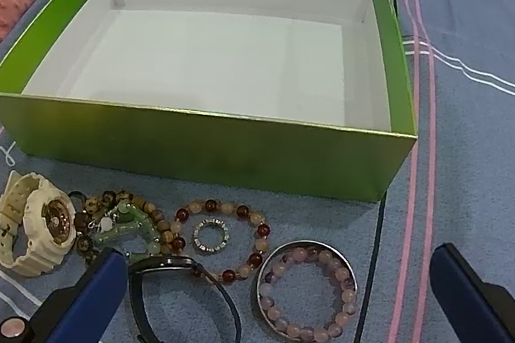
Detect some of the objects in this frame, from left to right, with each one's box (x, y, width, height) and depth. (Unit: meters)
1. small beaded ring: [69, 190, 116, 74]; 0.209 m
2. small beaded ring: [173, 199, 98, 85]; 0.224 m

